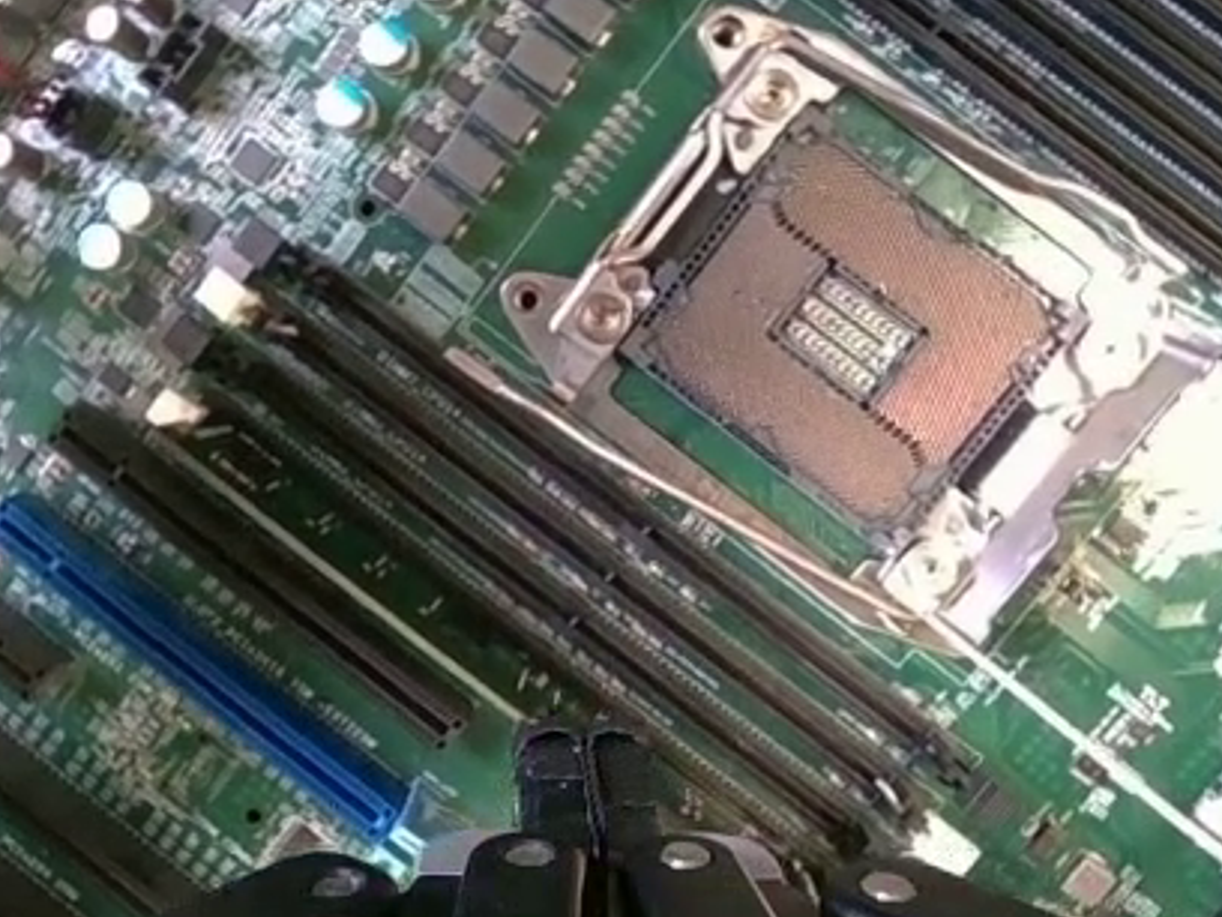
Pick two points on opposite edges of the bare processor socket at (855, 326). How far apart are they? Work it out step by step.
Physical size ≈ 8.5 cm
Edges: (652, 174), (1069, 487)
Apparent size = sqrt((1069 - 652)^2 + (487 - 174)^2) = 521 px
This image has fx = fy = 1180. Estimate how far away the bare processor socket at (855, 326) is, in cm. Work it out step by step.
Depth = focal length * physical size / apparent size = 1180 * 8.5 / 521 = 19.3 cm
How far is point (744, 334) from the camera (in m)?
0.200
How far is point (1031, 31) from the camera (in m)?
0.190
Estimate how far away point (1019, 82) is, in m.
0.190
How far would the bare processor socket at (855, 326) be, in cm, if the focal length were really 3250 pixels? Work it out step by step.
Depth = focal length * physical size / apparent size = 3250 * 8.5 / 521 = 53.0 cm
